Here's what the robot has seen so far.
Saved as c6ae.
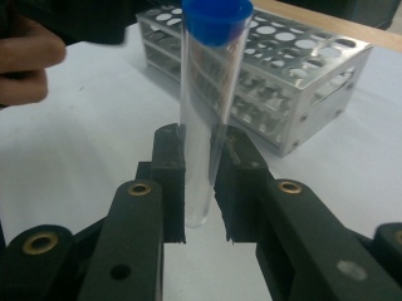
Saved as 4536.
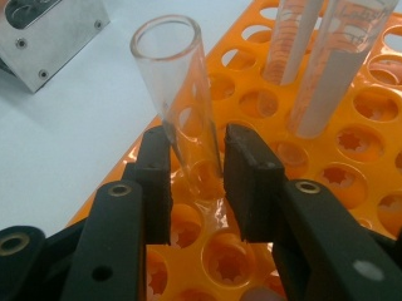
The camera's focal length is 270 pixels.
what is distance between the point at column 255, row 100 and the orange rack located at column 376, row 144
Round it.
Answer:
about 2 in
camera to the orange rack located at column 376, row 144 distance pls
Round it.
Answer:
about 5 in
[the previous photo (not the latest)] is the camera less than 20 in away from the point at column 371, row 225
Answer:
yes
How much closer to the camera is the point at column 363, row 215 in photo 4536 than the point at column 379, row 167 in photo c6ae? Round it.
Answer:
6 in
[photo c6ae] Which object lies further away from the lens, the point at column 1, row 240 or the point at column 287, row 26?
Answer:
the point at column 287, row 26
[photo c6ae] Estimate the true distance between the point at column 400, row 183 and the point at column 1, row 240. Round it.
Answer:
about 13 in
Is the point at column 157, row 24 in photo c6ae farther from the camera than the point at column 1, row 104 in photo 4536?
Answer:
yes
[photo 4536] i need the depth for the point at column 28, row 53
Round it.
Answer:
about 8 in
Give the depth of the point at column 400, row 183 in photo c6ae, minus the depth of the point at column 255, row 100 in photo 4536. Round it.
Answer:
4 in
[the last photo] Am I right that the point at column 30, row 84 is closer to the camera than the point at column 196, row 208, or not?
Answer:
no
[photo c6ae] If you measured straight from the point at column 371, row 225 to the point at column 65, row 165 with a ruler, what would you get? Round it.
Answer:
about 11 in
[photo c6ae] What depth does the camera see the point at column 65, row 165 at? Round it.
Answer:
about 10 in
